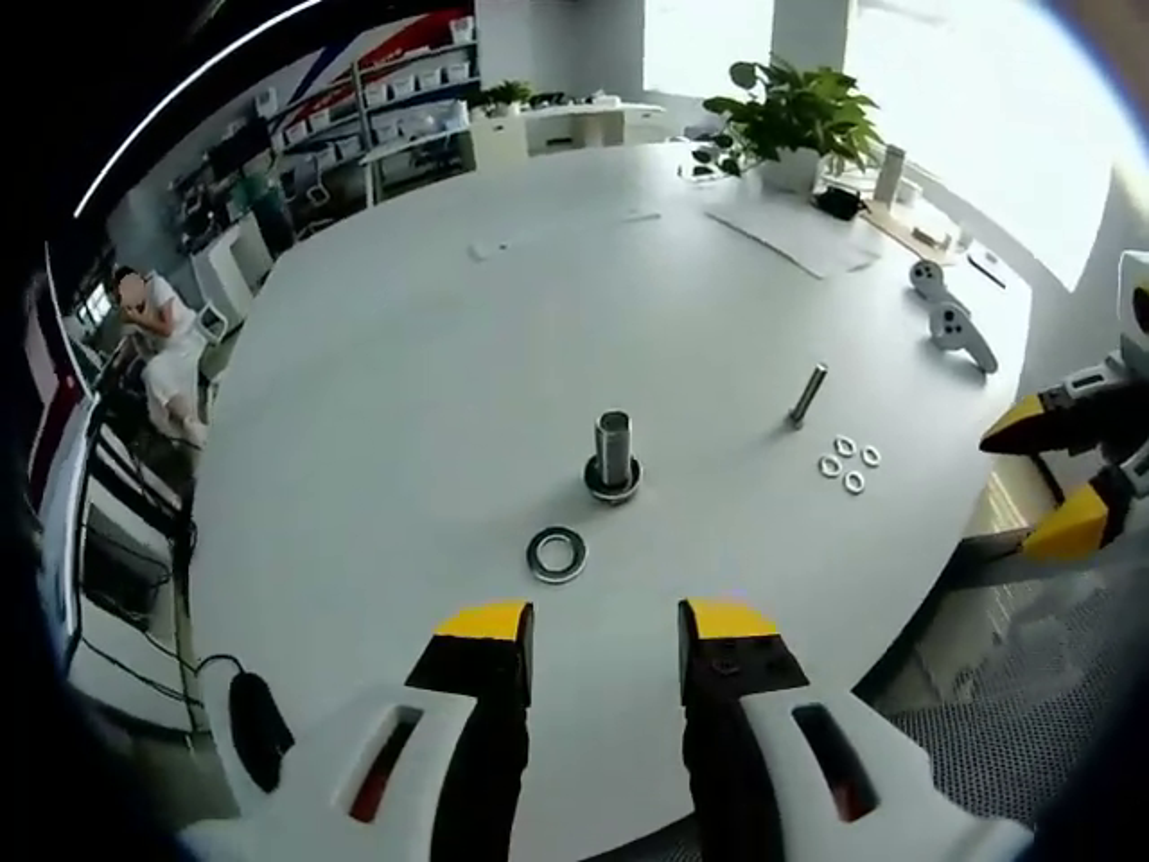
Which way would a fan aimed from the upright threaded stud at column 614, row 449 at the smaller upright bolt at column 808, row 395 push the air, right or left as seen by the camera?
right
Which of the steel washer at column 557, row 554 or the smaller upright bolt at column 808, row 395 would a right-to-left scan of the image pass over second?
the steel washer
